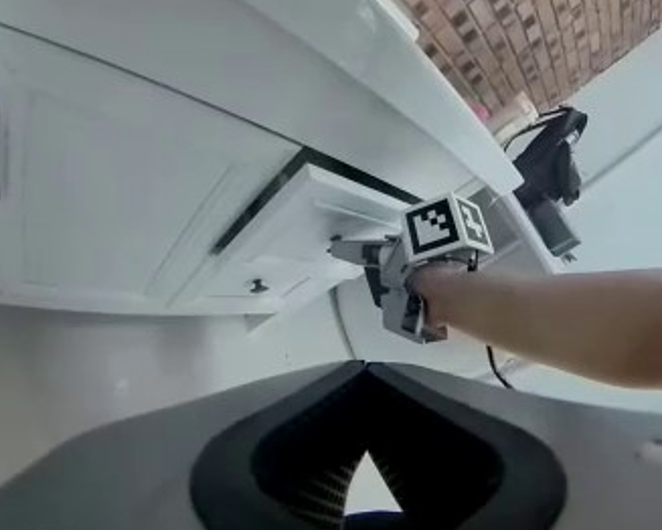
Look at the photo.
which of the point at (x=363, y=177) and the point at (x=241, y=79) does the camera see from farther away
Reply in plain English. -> As for the point at (x=363, y=177) and the point at (x=241, y=79), the farther away is the point at (x=363, y=177).
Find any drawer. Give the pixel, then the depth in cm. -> (x=296, y=227), 41.1 cm
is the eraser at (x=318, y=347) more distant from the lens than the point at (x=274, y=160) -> I don't see any eraser in this image.
